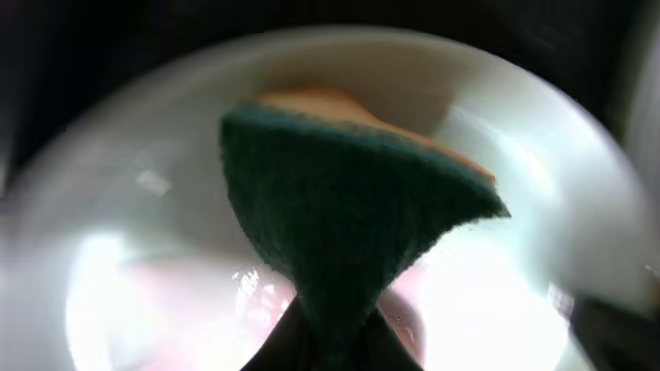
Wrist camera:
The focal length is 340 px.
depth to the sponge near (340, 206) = 70 mm.
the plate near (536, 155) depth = 101 mm.
